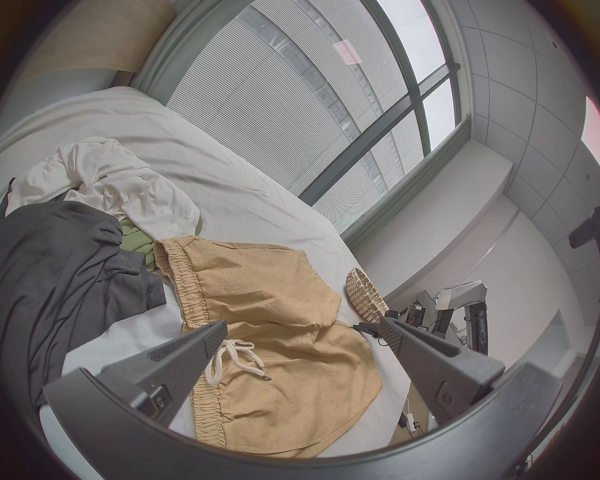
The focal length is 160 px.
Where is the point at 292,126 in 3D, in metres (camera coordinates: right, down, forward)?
(-0.052, -0.842, 1.050)

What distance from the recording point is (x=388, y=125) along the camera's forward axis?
1.152m

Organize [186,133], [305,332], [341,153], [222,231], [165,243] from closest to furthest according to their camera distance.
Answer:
[165,243]
[305,332]
[222,231]
[186,133]
[341,153]

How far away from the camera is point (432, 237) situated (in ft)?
5.350

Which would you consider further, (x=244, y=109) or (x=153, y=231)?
(x=244, y=109)

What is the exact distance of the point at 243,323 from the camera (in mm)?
203

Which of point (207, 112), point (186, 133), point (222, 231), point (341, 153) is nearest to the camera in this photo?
point (222, 231)

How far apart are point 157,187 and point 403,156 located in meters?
2.175

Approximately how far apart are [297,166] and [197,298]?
1.341 metres

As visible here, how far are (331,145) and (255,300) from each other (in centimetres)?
144.3

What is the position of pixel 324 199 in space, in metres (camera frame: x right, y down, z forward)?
(0.257, -0.409, 1.575)

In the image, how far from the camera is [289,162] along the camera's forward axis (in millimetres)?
1257

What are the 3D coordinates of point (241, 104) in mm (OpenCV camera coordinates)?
(-368, -873, 814)

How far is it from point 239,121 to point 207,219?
94.5 centimetres

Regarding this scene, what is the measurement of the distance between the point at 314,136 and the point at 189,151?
39.94 inches

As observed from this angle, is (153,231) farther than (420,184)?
No

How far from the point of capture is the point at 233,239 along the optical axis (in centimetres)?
36.4

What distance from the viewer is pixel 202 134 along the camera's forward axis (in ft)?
2.274

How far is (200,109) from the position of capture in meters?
0.728

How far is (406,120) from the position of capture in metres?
1.237

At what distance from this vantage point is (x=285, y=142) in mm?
1125

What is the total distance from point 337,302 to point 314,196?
1.147 m

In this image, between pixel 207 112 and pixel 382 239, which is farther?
pixel 382 239
